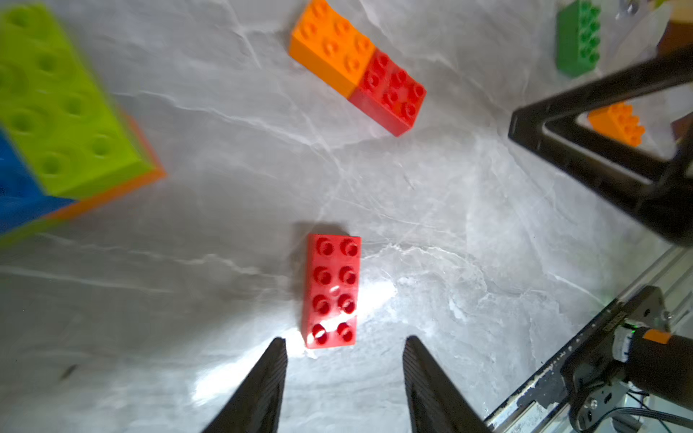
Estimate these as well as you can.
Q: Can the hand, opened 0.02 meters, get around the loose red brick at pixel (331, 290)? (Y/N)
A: N
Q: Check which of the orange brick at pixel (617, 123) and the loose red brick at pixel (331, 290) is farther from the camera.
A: The orange brick is further away.
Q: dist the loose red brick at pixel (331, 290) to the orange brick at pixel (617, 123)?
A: Roughly 0.365 meters in a straight line.
